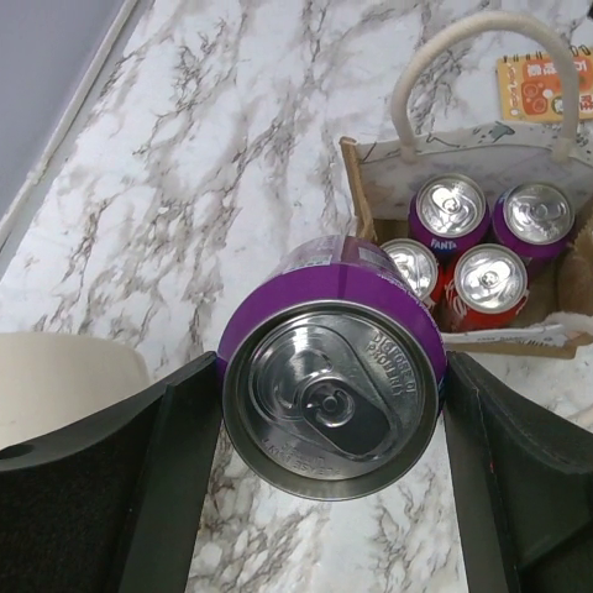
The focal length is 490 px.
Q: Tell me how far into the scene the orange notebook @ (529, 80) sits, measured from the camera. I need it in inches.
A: 20.1 inches.
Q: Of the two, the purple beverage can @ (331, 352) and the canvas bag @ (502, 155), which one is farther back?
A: The canvas bag.
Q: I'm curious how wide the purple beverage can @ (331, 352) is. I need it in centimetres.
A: 6.1 centimetres.
